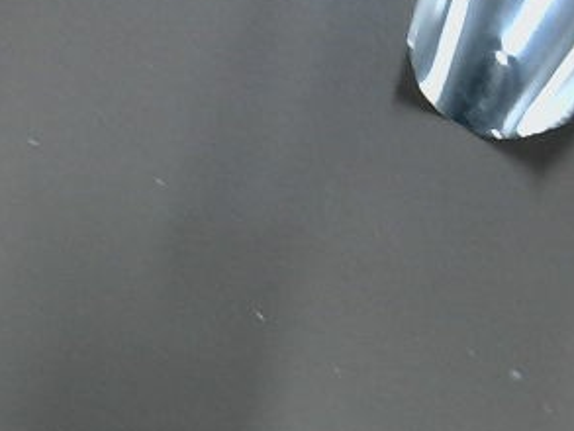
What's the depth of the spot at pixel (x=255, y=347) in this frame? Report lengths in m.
Roughly 0.363 meters.
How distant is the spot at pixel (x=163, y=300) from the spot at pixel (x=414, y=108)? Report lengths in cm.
Roughly 12.9 centimeters.
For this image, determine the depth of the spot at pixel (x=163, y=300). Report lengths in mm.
Roughly 366 millimeters.
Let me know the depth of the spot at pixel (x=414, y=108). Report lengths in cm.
Roughly 37.6 centimeters.
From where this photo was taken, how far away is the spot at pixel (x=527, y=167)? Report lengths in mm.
Roughly 372 millimeters.
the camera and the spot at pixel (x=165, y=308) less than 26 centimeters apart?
No.
